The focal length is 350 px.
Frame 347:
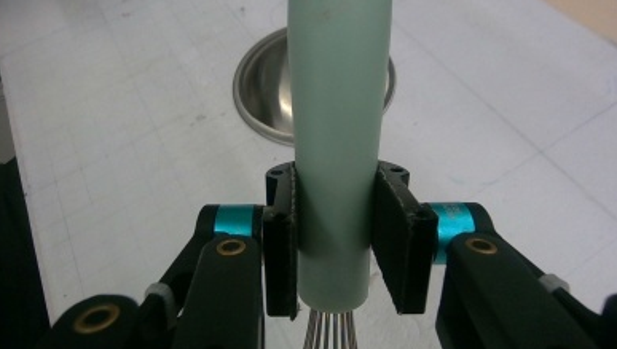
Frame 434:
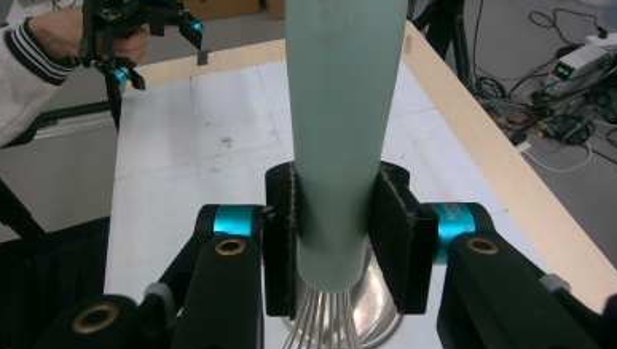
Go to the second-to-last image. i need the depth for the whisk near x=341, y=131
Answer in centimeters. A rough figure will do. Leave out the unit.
8

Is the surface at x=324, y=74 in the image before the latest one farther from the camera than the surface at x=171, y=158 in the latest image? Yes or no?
No

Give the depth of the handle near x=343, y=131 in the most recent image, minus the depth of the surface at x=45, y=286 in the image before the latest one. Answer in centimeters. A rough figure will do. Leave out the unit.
-17

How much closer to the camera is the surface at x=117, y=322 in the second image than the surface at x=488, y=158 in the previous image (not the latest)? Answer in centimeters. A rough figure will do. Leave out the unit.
22

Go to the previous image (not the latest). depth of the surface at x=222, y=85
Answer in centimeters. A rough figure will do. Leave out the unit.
32

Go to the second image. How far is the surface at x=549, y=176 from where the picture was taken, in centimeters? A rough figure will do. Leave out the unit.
127

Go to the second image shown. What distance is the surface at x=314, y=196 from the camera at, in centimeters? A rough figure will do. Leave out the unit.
9

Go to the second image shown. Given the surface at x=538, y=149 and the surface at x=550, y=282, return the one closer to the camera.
surface at x=550, y=282

